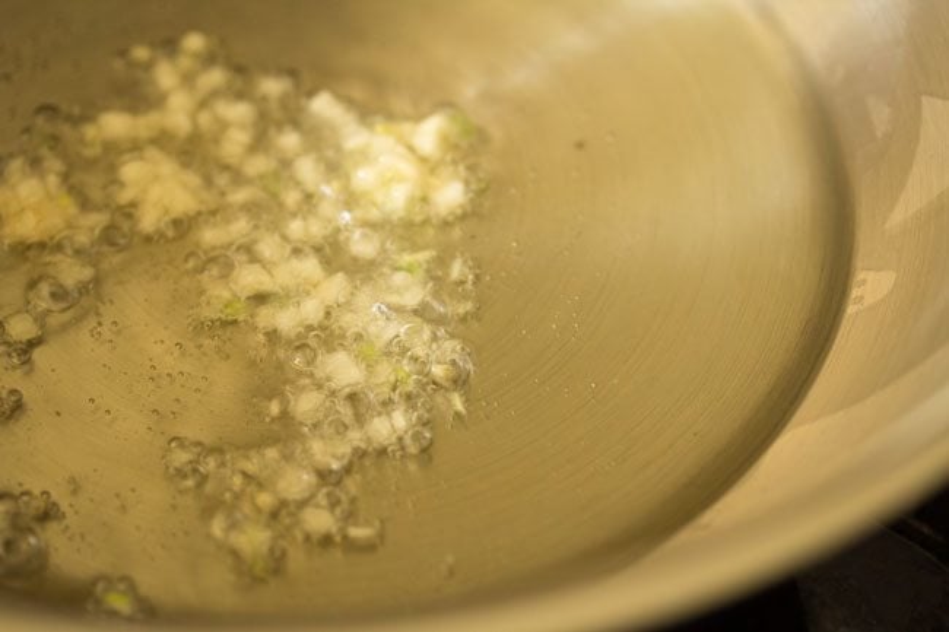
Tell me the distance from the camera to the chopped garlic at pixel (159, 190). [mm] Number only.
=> 238
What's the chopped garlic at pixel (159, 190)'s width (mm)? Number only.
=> 15
